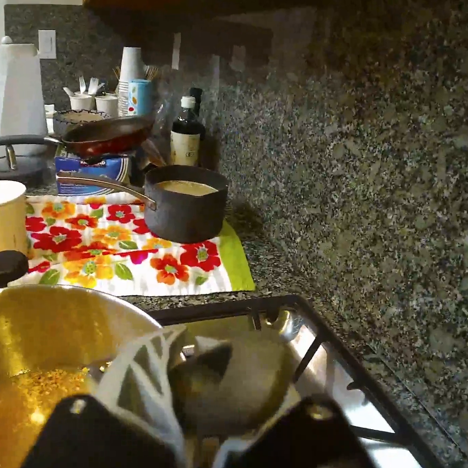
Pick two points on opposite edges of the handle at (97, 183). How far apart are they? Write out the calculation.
Actual size ≈ 16.4 cm
Edge pixels: (57, 172), (155, 201)
Size in pixels = sqrt((155 - 57)^2 + (201 - 172)^2) = 102 px
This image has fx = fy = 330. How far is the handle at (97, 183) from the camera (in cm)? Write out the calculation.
Depth = focal length * actual size / size in pixels = 330 * 16.4 / 102 = 53.1 cm
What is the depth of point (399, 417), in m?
0.29
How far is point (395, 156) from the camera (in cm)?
34.6
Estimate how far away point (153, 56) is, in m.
1.25
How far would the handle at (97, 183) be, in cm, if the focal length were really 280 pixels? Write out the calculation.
Depth = focal length * actual size / size in pixels = 280 * 16.4 / 102 = 45.0 cm
